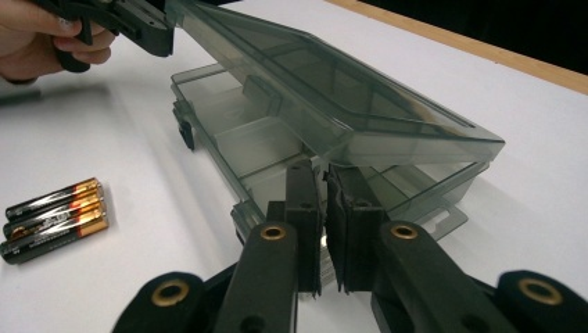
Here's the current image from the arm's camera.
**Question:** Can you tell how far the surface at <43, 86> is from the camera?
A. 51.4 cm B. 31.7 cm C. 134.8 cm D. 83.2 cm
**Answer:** B.

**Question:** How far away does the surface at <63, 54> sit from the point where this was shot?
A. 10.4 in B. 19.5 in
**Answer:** A.

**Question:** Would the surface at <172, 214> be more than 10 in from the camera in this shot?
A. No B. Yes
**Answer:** A.

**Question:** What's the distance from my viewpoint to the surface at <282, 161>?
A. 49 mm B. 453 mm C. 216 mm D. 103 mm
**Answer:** C.

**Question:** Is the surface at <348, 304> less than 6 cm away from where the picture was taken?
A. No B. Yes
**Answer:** A.

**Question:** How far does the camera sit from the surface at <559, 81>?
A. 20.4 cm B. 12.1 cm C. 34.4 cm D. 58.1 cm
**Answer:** C.

